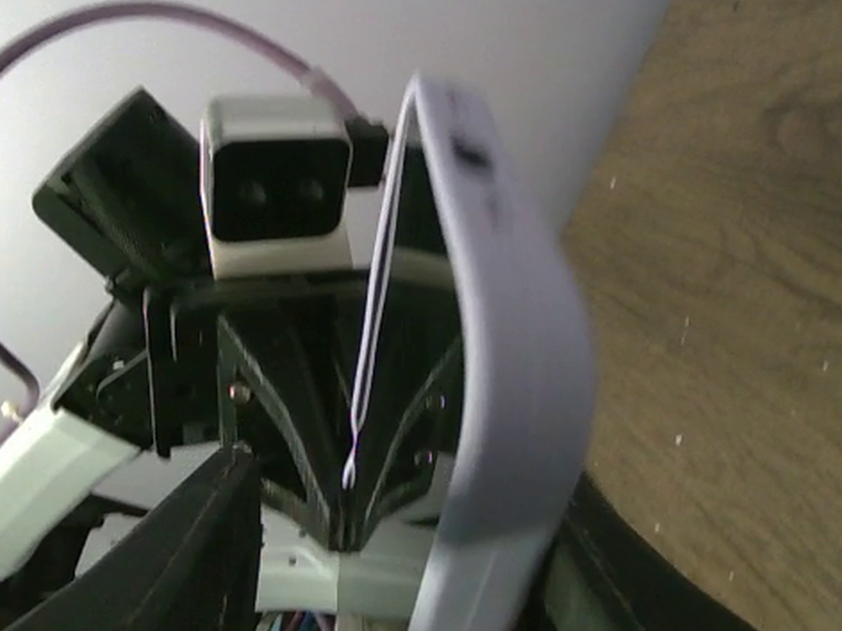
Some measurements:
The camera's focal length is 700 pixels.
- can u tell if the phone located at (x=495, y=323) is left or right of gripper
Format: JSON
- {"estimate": "right"}
